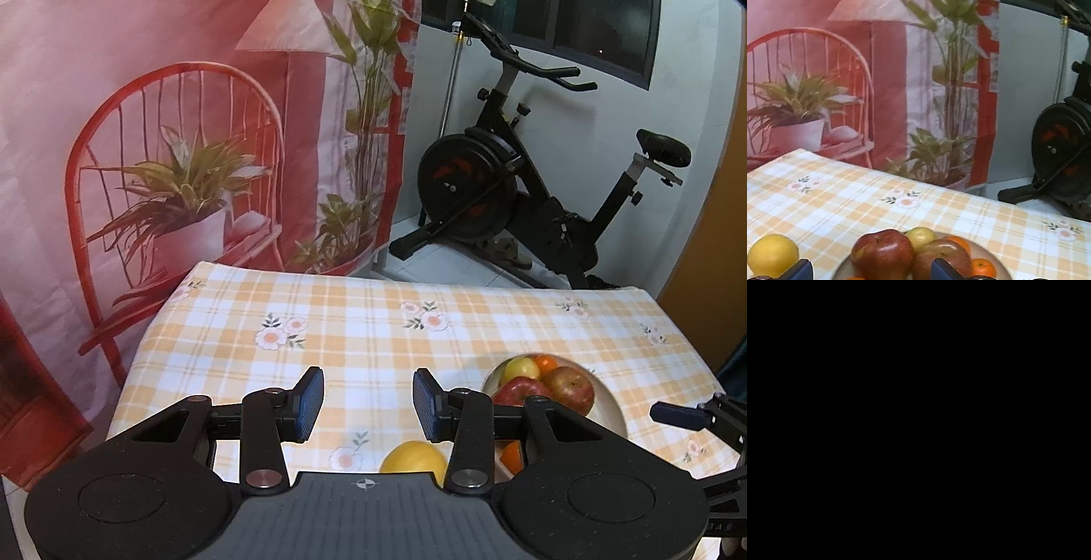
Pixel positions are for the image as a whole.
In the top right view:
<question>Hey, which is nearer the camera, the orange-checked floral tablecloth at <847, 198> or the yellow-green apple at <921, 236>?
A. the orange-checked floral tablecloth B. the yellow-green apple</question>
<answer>B. the yellow-green apple</answer>
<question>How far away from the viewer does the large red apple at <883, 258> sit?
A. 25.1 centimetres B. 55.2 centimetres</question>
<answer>A. 25.1 centimetres</answer>
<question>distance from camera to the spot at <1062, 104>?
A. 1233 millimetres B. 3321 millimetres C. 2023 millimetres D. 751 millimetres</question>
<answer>A. 1233 millimetres</answer>
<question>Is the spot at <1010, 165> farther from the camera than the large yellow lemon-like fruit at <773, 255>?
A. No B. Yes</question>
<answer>B. Yes</answer>
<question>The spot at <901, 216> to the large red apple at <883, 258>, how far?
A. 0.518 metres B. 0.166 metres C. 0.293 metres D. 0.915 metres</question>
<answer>B. 0.166 metres</answer>
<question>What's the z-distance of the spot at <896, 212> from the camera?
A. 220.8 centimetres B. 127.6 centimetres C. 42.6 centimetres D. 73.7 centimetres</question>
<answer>C. 42.6 centimetres</answer>
